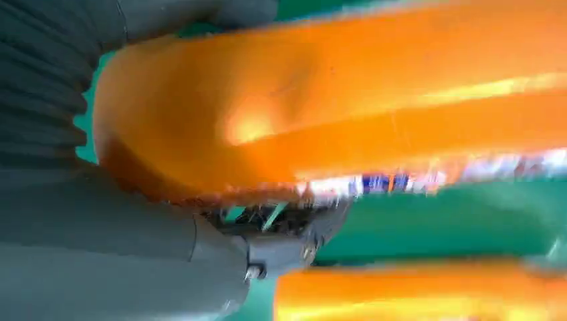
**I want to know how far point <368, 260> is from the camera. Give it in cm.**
30

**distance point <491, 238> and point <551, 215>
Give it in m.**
0.05

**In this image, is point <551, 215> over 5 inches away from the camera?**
yes

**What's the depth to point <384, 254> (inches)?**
11

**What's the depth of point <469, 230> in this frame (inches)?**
10

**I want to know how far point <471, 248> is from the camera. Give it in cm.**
27

